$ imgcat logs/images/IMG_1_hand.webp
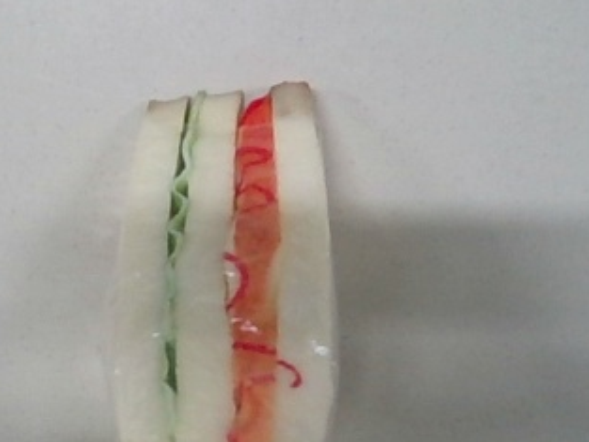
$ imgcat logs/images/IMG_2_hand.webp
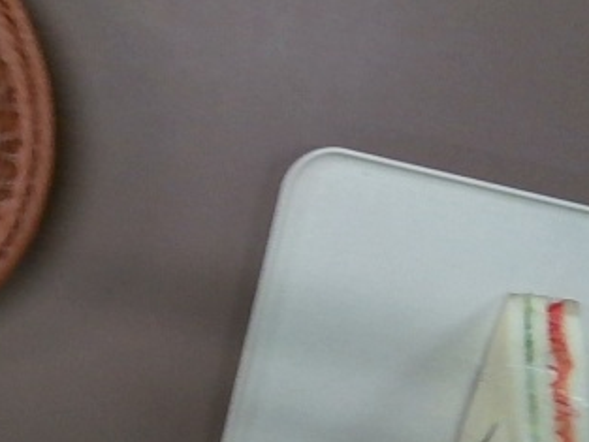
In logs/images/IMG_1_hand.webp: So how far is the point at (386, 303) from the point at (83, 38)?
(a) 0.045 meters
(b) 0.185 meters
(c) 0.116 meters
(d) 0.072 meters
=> c
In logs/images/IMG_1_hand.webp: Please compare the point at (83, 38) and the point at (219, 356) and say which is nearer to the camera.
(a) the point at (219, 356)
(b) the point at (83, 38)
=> a
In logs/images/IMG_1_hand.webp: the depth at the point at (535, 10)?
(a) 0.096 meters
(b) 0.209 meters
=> b
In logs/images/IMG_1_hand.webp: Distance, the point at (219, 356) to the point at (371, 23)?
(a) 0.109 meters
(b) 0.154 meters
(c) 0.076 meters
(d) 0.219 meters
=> a
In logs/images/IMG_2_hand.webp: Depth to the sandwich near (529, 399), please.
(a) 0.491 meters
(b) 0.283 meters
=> a
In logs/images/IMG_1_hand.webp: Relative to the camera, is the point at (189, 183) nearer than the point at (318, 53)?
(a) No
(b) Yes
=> b
